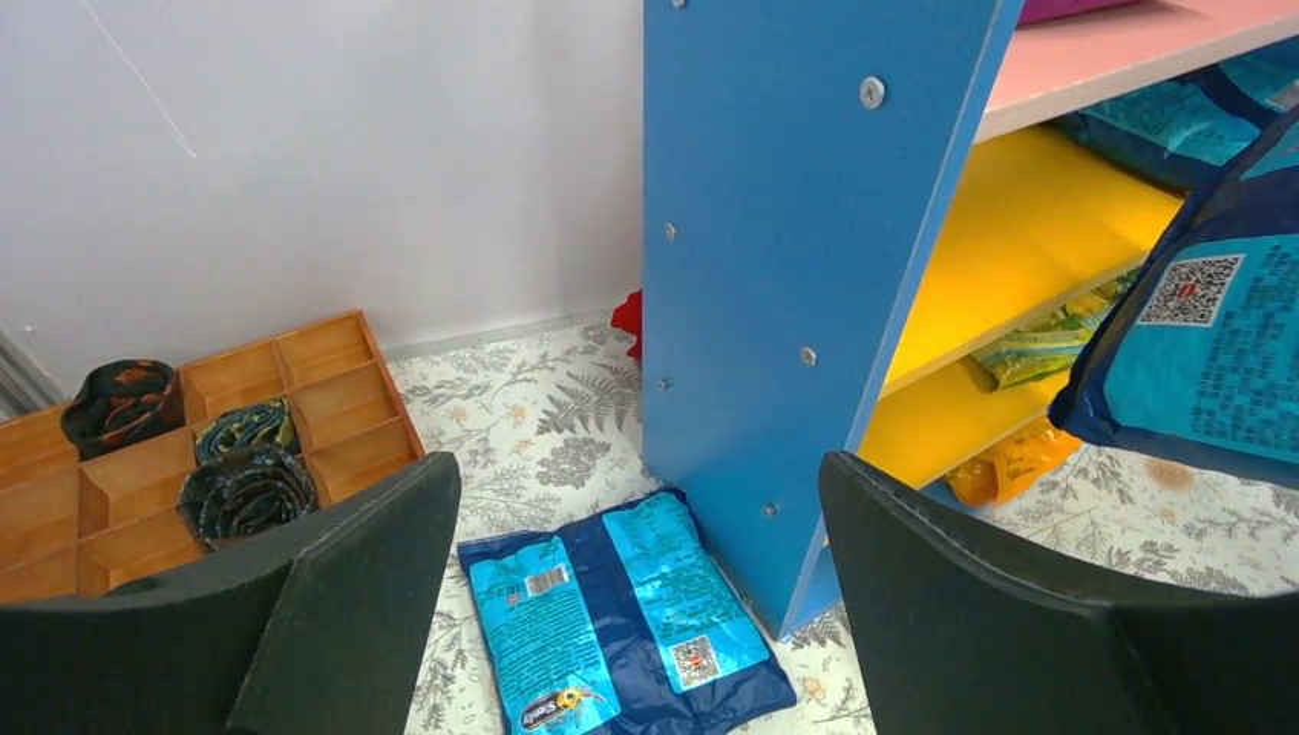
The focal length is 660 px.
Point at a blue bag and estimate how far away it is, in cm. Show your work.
Location: (628, 651)
Opposite edges: (494, 664), (738, 599)
Size in pixels = sqrt((738 - 494)**2 + (664 - 599)**2) = 253 px
Physical size ~ 17.9 cm
Depth = focal length * physical size / size in pixels = 660 * 17.9 / 253 = 46.7 cm
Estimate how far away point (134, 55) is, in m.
0.482
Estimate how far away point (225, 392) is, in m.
0.649
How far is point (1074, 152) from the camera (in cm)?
46.7
